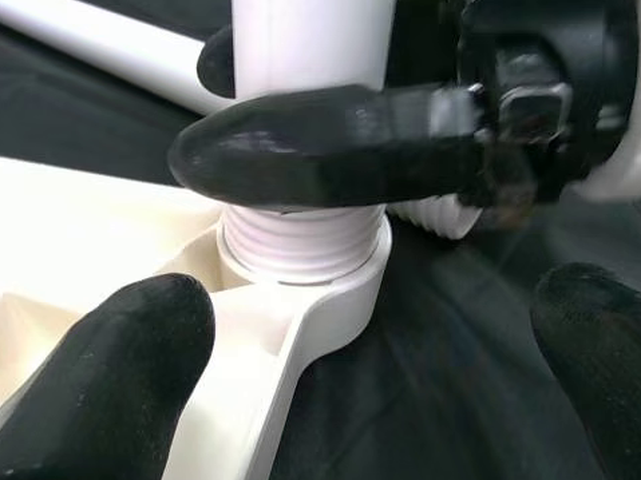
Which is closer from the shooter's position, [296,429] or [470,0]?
[470,0]

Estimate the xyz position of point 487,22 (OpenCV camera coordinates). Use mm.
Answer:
(32, -42, 105)

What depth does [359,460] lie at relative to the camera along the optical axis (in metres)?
0.145

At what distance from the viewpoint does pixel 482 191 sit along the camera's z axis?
0.116 m

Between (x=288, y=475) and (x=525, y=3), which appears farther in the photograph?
(x=288, y=475)

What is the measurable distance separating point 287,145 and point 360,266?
0.184 feet

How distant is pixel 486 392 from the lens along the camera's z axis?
0.533 feet

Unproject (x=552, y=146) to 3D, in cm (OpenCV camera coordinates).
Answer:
(4.7, -1.9, 11.0)

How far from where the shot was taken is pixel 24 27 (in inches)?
11.04

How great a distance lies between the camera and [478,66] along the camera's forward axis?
0.358 ft

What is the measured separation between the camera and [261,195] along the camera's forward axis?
0.119 meters

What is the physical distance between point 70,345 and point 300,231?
7.5cm

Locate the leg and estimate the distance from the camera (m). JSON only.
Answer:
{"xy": [304, 71], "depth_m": 0.118}

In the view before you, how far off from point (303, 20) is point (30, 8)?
224 millimetres

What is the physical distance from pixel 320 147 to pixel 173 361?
50 mm

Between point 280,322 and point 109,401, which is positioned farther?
point 280,322

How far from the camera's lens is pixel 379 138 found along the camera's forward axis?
10.7 cm

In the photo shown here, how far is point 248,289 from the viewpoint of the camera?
0.484 feet
